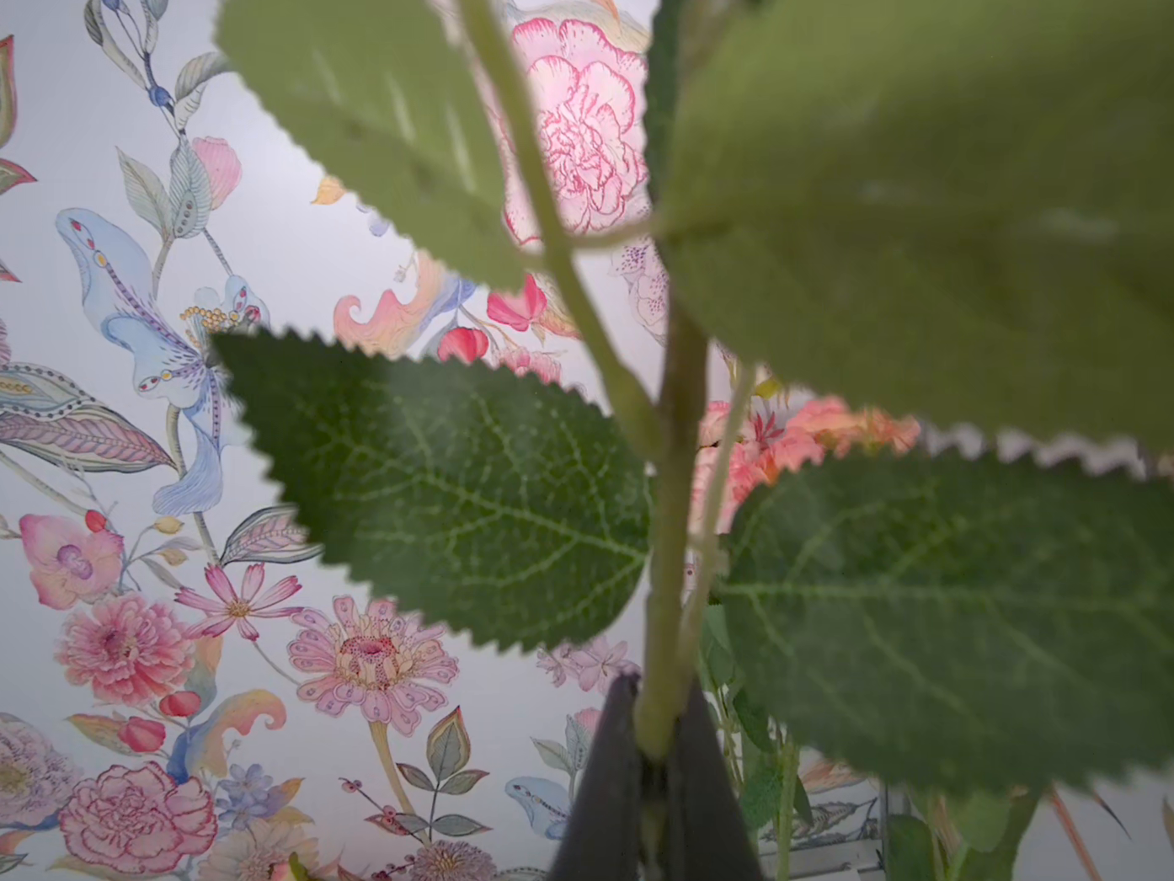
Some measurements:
Seen from the camera, the pink bloom located at (x=136, y=823) lies at a depth of 0.561m.
The real-world width of the pink bloom located at (x=136, y=823) is close to 0.151m.
